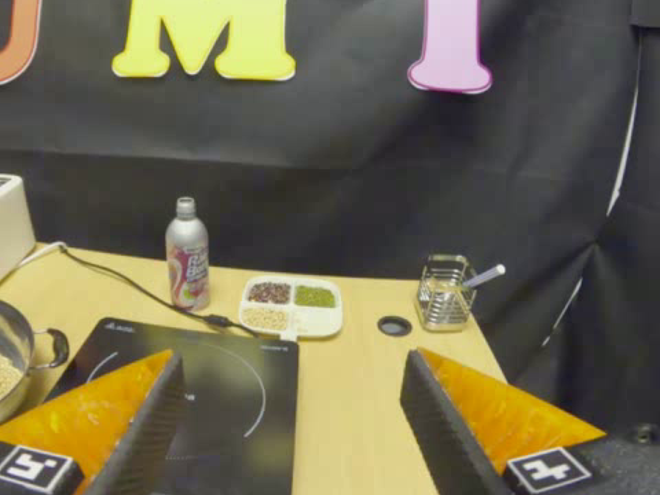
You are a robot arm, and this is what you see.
camera range to pixel 13,172 (centimeters) = 76.0
pixel 597,94 camera range (centimeters) = 74.8
pixel 37,381 range from camera (centimeters) = 45.8
depth to pixel 330,268 (centimeters) = 91.6
distance from camera to pixel 179,59 (centimeters) = 68.8
camera-to-pixel 391,327 distance (centimeters) = 67.2
pixel 37,381–pixel 330,268 distance (centimeters) = 61.0
measured depth of pixel 95,88 (centimeters) = 70.1
